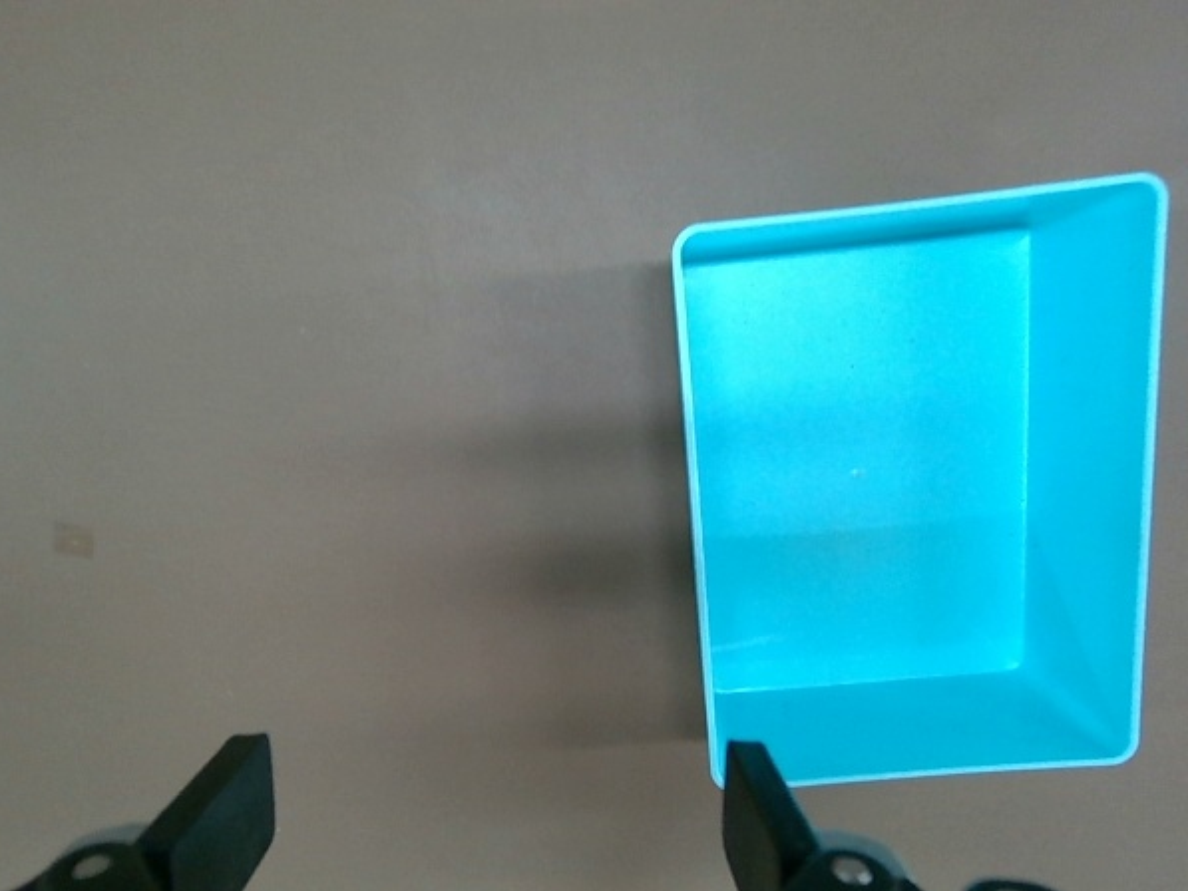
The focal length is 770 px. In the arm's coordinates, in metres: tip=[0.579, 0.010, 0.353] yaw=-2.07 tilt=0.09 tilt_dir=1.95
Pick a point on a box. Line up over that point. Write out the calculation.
Box: pixel (920, 378)
Where the gripper would land: (565, 469)
Gap right in the image ≈ 0.229 m
Gap up in the image ≈ 0.059 m
Image right, in the arm's axes = (cos(yaw), sin(yaw)) = (cos(-2.07), sin(-2.07)) = (-0.479, -0.878)
Image up, in the arm's axes = (-sin(yaw), cos(yaw)) = (0.878, -0.479)
Move = gap right · image right + gap up · image up = 0.229 · (-0.479, -0.878) + 0.059 · (0.878, -0.479) = (-0.058, -0.229) m
New position = tip + move = (0.579, 0.010) + (-0.058, -0.229) = (0.521, -0.219) m
Distance to move = √((-0.058)² + (-0.229)²) = 0.236 m
Lined up before the move (within 0.02 m)? 0.236 ≥ 0.02, so no
